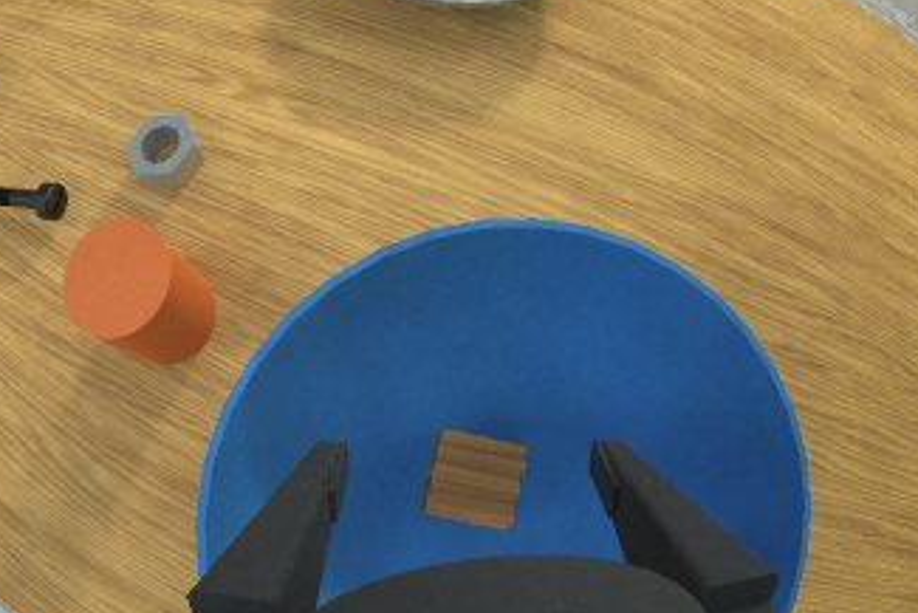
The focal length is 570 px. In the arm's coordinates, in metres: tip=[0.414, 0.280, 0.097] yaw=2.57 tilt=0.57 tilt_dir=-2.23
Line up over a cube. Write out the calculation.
Cube: at (473, 478)
Where the gripper would land: (451, 458)
Offset right in the picture ≈ 0.008 m
Offset up in the picture ≈ -0.008 m
Picture right, in the arm's axes = (cos(yaw), sin(yaw)) = (cos(2.57), sin(2.57)) = (-0.841, 0.541)
Picture up, in the arm's axes = (-sin(yaw), cos(yaw)) = (-0.541, -0.841)
Move = offset right × picture right + offset up × picture up = 0.008 × (-0.841, 0.541) + (-0.008) × (-0.541, -0.841) = (-0.002, 0.011) m
Goal = tip + move = (0.414, 0.280) + (-0.002, 0.011) = (0.412, 0.291) m
Distance to move = √((-0.002)² + 0.011²) = 0.011 m
Lined up already (within 0.02 m)? 0.011 < 0.02, so yes
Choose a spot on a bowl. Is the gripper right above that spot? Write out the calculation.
Bowl: at (518, 371)
Where the gripper would land: (451, 458)
Offset right in the picture ≈ 0.028 m
Offset up in the picture ≈ 0.034 m
Picture right, in the arm's axes = (cos(yaw), sin(yaw)) = (cos(2.57), sin(2.57)) = (-0.841, 0.541)
Picture up, in the arm's axes = (-sin(yaw), cos(yaw)) = (-0.541, -0.841)
Move = offset right × picture right + offset up × picture up = 0.028 × (-0.841, 0.541) + 0.034 × (-0.541, -0.841) = (-0.042, -0.013) m
Goal = tip + move = (0.414, 0.280) + (-0.042, -0.013) = (0.372, 0.267) m
Distance to move = √((-0.042)² + (-0.013)²) = 0.044 m
Lined up (within 0.02 m)? 0.044 ≥ 0.02, so no
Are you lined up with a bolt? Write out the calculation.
Bolt: at (43, 199)
Where the gripper would land: (451, 458)
Offset right in the picture ≈ -0.191 m
Offset up in the picture ≈ 0.103 m
Picture right, in the arm's axes = (cos(yaw), sin(yaw)) = (cos(2.57), sin(2.57)) = (-0.841, 0.541)
Picture up, in the arm's axes = (-sin(yaw), cos(yaw)) = (-0.541, -0.841)
Move = offset right × picture right + offset up × picture up = -0.191 × (-0.841, 0.541) + 0.103 × (-0.541, -0.841) = (0.105, -0.190) m
Goal = tip + move = (0.414, 0.280) + (0.105, -0.190) = (0.519, 0.090) m
Distance to move = √(0.105² + (-0.190)²) = 0.217 m
Lined up (within 0.02 m)? 0.217 ≥ 0.02, so no
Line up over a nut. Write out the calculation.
Nut: at (156, 142)
Where the gripper would land: (451, 458)
Offset right in the picture ≈ -0.141 m
Offset up in the picture ≈ 0.139 m
Picture right, in the arm's axes = (cos(yaw), sin(yaw)) = (cos(2.57), sin(2.57)) = (-0.841, 0.541)
Picture up, in the arm's axes = (-sin(yaw), cos(yaw)) = (-0.541, -0.841)
Move = offset right × picture right + offset up × picture up = -0.141 × (-0.841, 0.541) + 0.139 × (-0.541, -0.841) = (0.043, -0.193) m
Goal = tip + move = (0.414, 0.280) + (0.043, -0.193) = (0.457, 0.087) m
Distance to move = √(0.043² + (-0.193)²) = 0.198 m
Lined up already (within 0.02 m)? 0.198 ≥ 0.02, so no
